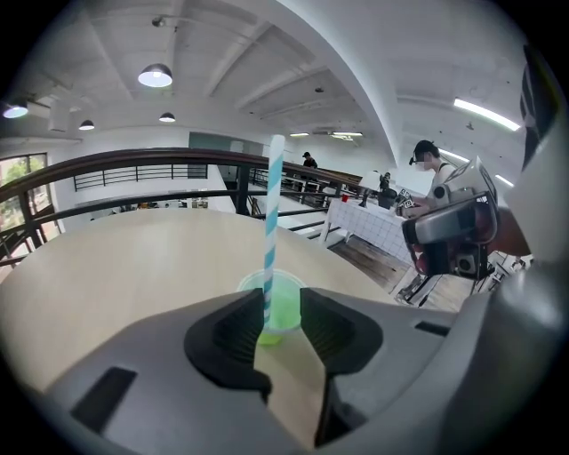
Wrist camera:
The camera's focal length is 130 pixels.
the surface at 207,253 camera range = 27 centimeters
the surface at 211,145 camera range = 522 centimeters
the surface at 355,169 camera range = 541 centimeters
